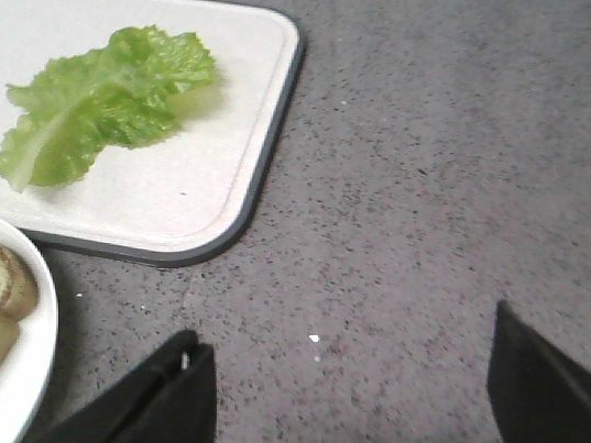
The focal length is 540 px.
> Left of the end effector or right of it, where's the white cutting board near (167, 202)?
Left.
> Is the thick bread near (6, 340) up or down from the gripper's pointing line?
Down.
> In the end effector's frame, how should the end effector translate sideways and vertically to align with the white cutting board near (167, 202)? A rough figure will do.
11cm left / 3cm down.
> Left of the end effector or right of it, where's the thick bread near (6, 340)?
Left.
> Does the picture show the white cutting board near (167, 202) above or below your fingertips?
Above.
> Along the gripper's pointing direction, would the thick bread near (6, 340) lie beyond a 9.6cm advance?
Yes.
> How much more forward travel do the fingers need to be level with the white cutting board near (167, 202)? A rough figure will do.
Around 21cm.
